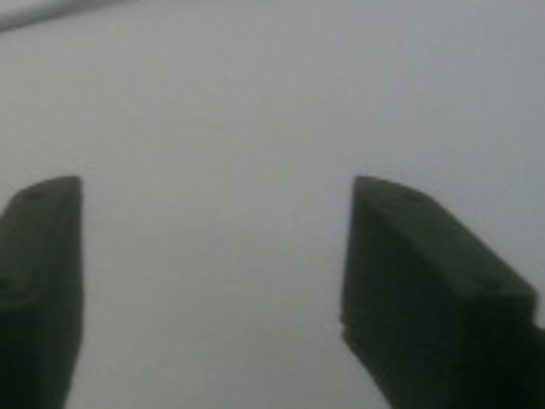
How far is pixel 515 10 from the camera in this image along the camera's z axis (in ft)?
1.025

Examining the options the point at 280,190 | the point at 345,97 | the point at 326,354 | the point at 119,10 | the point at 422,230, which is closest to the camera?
the point at 422,230

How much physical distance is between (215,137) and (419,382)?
0.575ft

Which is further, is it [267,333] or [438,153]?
[438,153]

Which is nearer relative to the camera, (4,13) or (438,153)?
(438,153)

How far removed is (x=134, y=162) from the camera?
9.35 inches

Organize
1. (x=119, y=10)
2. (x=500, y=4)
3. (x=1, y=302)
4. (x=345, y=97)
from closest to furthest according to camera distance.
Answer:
(x=1, y=302) → (x=345, y=97) → (x=119, y=10) → (x=500, y=4)

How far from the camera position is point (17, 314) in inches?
2.65

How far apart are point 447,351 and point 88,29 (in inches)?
9.72

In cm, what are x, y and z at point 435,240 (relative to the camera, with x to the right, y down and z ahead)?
(1.9, 0.4, 8.5)

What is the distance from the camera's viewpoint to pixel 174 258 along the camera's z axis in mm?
213

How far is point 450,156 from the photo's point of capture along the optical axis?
252mm

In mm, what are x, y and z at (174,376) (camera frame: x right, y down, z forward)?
(-28, 48, 189)

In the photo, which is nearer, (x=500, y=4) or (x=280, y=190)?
(x=280, y=190)

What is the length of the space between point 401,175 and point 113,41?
13.1 centimetres

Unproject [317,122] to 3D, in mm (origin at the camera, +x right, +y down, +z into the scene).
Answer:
(16, -31, 258)

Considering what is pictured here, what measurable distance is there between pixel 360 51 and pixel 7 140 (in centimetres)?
14.8

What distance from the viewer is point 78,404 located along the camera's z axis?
7.10 inches

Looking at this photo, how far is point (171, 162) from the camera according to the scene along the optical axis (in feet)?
0.784

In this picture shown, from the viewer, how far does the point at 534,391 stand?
0.074 metres

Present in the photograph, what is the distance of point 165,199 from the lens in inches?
8.96

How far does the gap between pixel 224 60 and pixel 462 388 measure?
21.9cm
